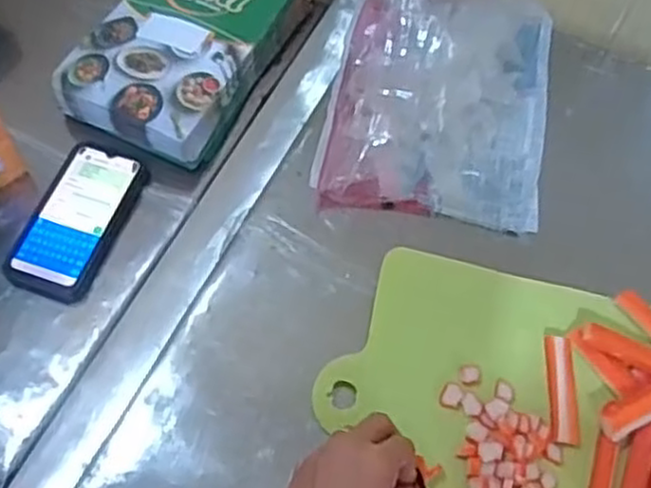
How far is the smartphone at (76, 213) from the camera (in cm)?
70.6
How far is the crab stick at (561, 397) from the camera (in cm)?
54.6
